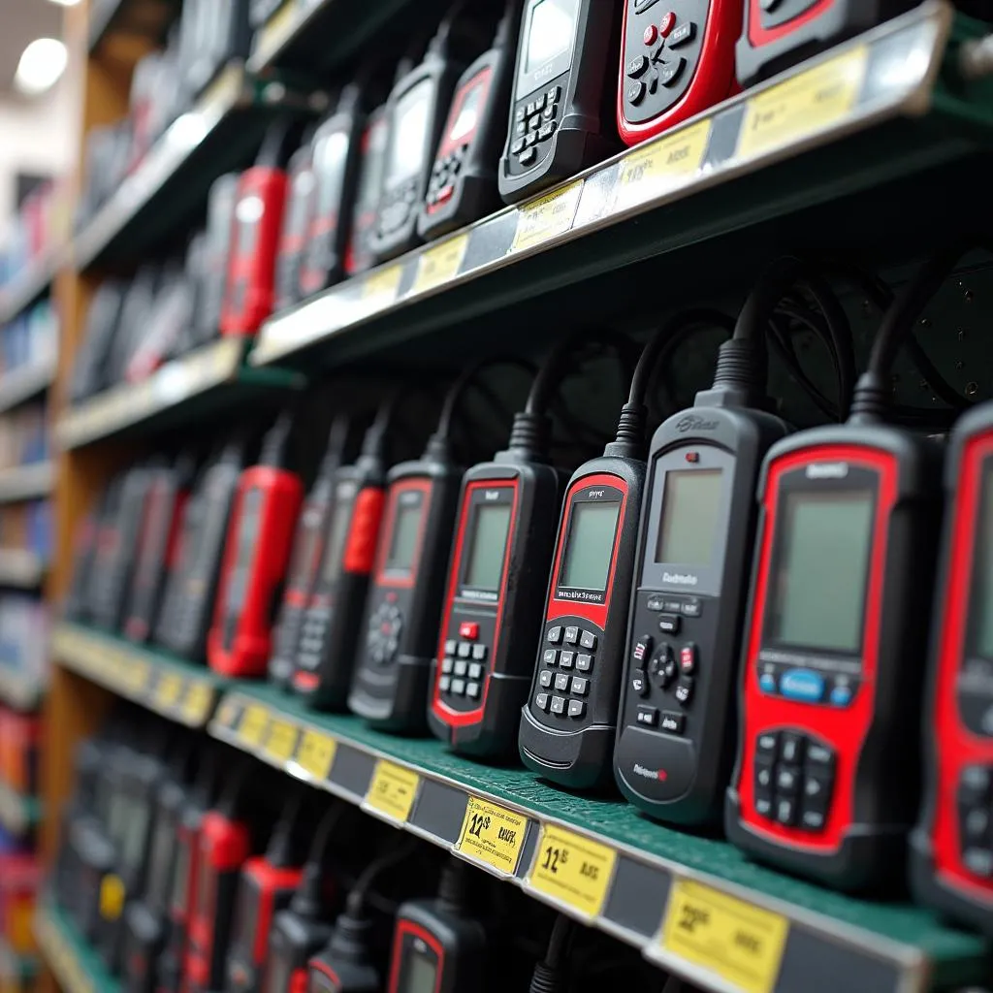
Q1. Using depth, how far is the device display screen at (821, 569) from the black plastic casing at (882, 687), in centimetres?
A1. 5.6

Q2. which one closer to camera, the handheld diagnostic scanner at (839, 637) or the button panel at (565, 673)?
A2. handheld diagnostic scanner

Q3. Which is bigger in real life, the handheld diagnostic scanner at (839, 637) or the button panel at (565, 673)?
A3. handheld diagnostic scanner

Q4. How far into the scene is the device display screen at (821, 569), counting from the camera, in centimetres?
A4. 64.6

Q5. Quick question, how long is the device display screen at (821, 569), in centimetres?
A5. 6.0

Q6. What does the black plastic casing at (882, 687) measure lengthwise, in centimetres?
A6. 16.9

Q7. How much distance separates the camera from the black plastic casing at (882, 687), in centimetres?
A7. 61.0

